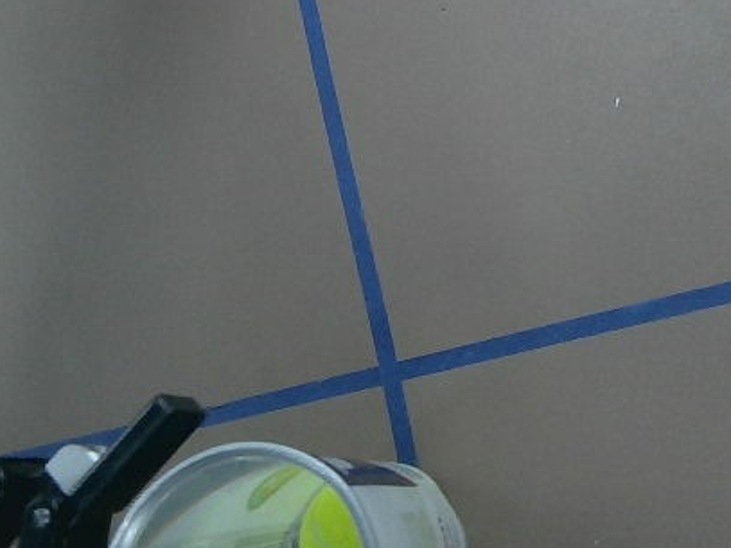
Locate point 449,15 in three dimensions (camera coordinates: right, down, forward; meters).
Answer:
(0.046, -0.142, 0.448)

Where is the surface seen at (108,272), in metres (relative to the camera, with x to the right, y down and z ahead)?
(-0.148, -0.001, 0.477)

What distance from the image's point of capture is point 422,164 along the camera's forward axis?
0.44 meters

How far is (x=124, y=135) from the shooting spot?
488 mm

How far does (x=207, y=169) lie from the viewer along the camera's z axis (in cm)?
47.1

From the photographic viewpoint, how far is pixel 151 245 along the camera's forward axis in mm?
472

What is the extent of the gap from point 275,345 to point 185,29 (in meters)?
0.20

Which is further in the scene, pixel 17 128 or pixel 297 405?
pixel 17 128

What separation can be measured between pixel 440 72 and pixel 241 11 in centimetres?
12.8

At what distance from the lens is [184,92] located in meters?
0.48

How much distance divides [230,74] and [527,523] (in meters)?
0.29

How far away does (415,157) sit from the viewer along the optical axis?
0.44 metres

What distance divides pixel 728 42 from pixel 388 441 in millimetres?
262

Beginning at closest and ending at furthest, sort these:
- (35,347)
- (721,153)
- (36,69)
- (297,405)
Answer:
1. (721,153)
2. (297,405)
3. (35,347)
4. (36,69)

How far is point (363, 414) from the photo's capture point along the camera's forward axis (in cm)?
42.6

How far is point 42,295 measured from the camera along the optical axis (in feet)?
1.59

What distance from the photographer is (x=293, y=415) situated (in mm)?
435

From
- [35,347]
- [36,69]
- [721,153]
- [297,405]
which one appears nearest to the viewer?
[721,153]

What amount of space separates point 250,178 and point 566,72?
0.18 meters

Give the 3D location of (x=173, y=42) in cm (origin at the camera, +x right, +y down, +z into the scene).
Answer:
(-11.5, -13.9, 49.0)

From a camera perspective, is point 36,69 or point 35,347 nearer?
point 35,347

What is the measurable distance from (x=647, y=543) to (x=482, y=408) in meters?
0.10

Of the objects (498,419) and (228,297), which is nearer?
(498,419)
